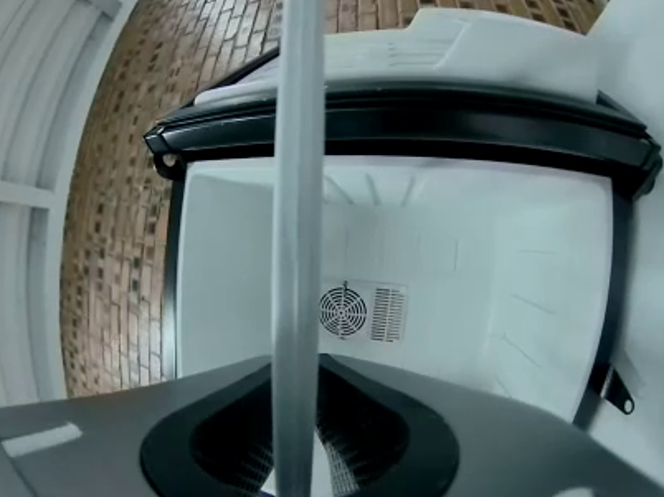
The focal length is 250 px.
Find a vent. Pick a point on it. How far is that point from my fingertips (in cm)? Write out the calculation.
Where the fingertips would meet: at (287, 351), depth ~ 10.7 cm
Vent: at (342, 307), depth ~ 40.6 cm
Ahead = object depth - fingertip depth = 40.6 - 10.7 = 29.9 cm
Right of the fingertips ~ 7.4 cm
Down from the fingertips ~ 7.1 cm
Total distance = sqrt(ahead**2 + right**2 + down**2) = sqrt(29.9**2 + 7.4**2 + 7.1**2) = 31.6 cm
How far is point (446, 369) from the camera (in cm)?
34.2
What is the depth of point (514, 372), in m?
0.236
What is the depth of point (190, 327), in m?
0.264
